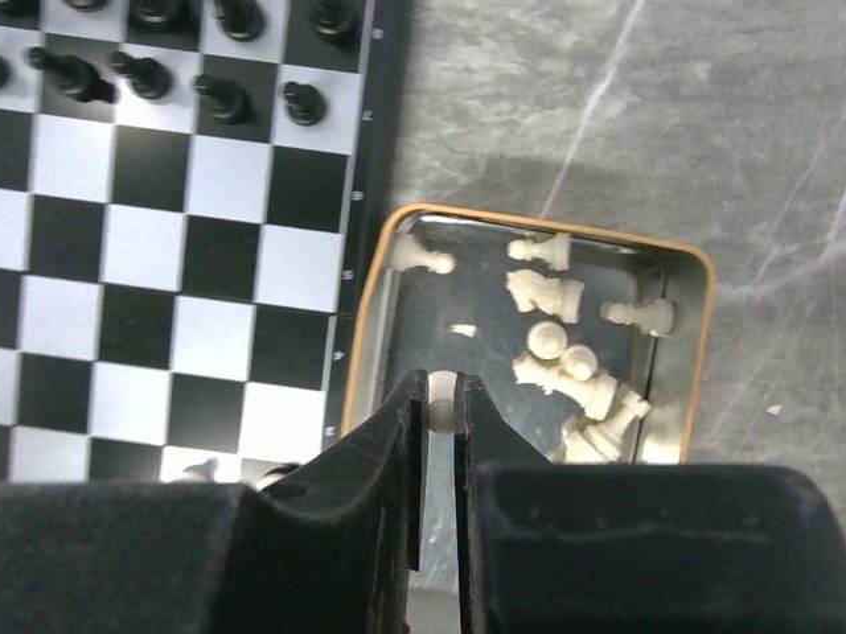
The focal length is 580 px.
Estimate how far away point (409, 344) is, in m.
0.248
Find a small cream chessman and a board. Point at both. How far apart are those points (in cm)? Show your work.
Small cream chessman: at (549, 293), depth ≈ 23.4 cm
Board: at (136, 238), depth ≈ 23.0 cm
Gap across the image ≈ 16.8 cm
Depth gap = 23.4 − 23.0 = 0.4 cm
Distance = √(gap across the image² + depth gap²) = √(16.8² + 0.4²) = 16.8 cm
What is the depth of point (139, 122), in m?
0.227
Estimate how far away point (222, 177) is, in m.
0.229
